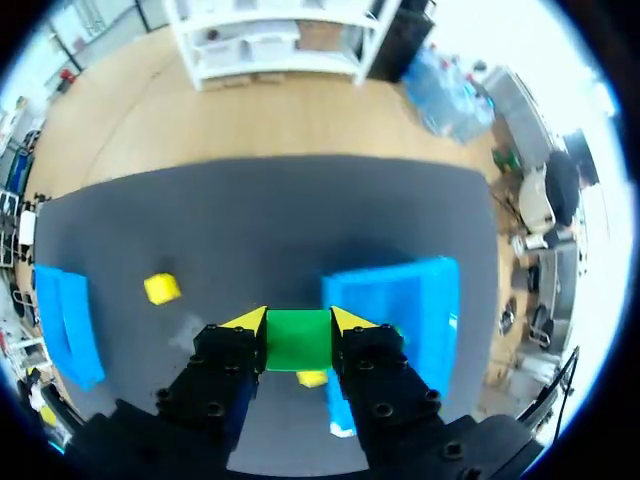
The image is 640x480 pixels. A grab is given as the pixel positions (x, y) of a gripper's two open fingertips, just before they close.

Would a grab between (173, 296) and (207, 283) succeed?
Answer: No

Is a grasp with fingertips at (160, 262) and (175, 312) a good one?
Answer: Yes

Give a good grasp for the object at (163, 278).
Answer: [[155, 266], [175, 310]]

